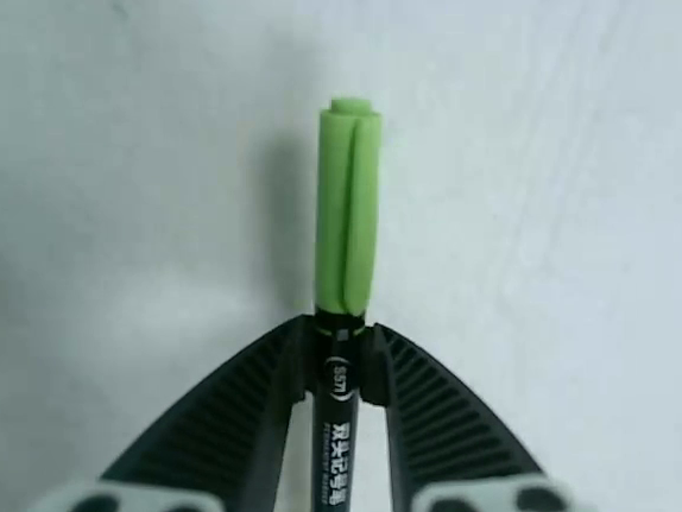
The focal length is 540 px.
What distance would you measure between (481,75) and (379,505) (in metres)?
0.137

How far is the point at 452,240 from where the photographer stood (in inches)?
5.77

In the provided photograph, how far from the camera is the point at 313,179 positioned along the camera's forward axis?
14.3cm

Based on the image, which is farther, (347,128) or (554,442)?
(554,442)

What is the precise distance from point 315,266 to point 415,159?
4.0cm

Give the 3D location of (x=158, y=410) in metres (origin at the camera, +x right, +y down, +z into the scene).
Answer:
(-0.055, 0.047, 0.164)

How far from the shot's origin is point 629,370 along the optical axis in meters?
0.158

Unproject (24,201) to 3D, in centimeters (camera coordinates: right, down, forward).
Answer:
(-8.4, -1.5, 14.4)

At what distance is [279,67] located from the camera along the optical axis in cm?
13.3

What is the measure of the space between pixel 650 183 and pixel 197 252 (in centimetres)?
12.2

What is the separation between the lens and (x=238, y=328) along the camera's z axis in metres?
0.157

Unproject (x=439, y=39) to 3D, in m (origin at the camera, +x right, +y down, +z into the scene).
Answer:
(0.024, -0.052, 0.130)

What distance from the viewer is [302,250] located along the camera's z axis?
149 millimetres

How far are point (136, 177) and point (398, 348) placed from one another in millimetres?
82

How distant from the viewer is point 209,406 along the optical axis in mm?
100

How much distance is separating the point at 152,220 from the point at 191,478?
8.2 centimetres

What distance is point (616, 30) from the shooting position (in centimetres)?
12.9

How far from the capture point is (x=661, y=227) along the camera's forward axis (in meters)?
0.145

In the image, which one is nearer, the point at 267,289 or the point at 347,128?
the point at 347,128

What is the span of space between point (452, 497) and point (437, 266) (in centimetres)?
7.9
